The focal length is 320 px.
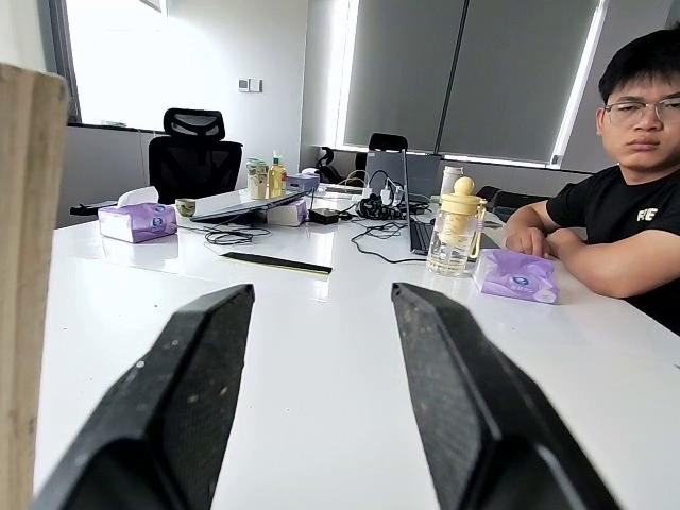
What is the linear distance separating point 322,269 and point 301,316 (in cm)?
18.4

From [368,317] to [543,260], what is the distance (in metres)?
0.347

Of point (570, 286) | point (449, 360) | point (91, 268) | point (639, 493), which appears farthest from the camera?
point (570, 286)

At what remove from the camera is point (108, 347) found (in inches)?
13.24

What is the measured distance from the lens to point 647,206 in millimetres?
670

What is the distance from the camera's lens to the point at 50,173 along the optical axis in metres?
0.078

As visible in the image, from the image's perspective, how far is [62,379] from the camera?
288 millimetres

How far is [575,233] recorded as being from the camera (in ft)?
2.727

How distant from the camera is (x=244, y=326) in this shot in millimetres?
95

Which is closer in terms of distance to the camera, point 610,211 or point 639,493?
point 639,493

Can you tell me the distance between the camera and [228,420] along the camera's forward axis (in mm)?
80

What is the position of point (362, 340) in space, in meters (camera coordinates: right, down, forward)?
(0.039, 0.083, 0.394)

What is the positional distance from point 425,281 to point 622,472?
382 millimetres

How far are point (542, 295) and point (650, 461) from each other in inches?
12.54

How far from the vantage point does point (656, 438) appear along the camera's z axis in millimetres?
284

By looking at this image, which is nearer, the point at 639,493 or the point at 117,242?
the point at 639,493

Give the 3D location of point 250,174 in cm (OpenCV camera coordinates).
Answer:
(-30.5, -37.3, 122.2)

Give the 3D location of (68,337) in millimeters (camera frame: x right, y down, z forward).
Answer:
(-280, 69, 345)

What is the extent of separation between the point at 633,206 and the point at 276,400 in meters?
0.862

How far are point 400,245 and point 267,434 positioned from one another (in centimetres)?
63.3

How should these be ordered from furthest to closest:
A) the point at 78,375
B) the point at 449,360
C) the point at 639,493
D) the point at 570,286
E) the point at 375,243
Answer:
the point at 375,243 > the point at 570,286 > the point at 78,375 > the point at 639,493 > the point at 449,360

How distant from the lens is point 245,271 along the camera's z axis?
56.8 centimetres

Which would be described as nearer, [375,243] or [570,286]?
[570,286]
